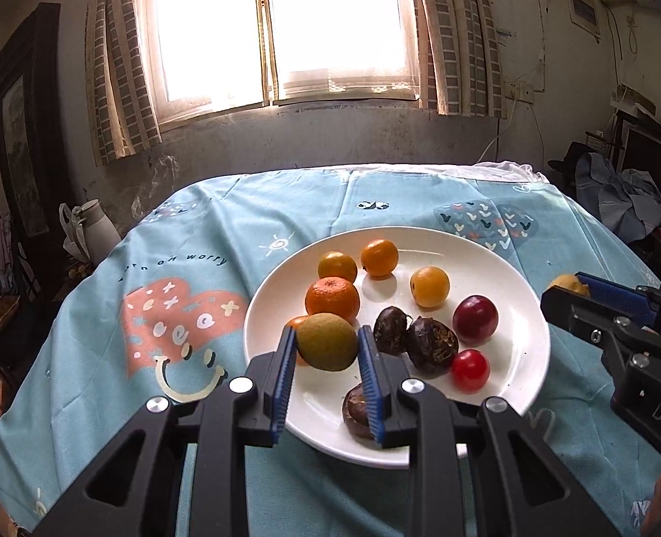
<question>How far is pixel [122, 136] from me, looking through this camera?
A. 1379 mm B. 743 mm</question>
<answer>B. 743 mm</answer>
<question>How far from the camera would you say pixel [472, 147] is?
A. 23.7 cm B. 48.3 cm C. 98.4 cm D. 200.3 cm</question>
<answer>C. 98.4 cm</answer>
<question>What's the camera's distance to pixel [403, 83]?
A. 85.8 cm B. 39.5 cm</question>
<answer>A. 85.8 cm</answer>
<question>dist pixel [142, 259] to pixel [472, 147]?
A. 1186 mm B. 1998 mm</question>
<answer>A. 1186 mm</answer>
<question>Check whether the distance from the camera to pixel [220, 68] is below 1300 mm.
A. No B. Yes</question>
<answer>B. Yes</answer>
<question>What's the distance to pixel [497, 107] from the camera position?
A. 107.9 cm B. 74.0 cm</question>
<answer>B. 74.0 cm</answer>
